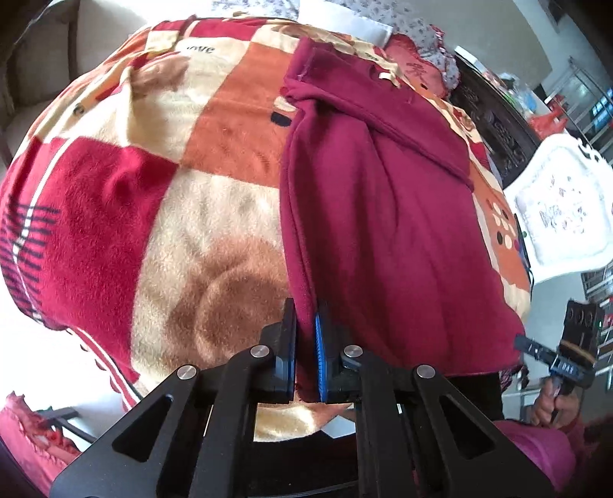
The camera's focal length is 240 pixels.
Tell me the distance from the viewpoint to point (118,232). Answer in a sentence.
The scene depth at point (118,232) is 12.5 centimetres.
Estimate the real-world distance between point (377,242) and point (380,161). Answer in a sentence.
Taking depth into account, point (377,242) and point (380,161) are 11.4 centimetres apart.
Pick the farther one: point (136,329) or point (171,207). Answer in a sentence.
Comparing point (136,329) with point (171,207), the object at greater depth is point (171,207).
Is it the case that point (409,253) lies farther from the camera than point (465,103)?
No.
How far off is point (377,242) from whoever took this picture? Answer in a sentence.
In camera coordinates, point (377,242) has a depth of 21.2 centimetres.
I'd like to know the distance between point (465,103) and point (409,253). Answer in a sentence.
The 3D distance between point (465,103) and point (409,253) comes to 152.7 centimetres.
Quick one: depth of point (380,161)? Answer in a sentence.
By my estimate, point (380,161) is 26.0 centimetres from the camera.
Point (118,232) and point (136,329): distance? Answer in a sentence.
The vector from point (118,232) to point (136,329) has a length of 6.7 centimetres.
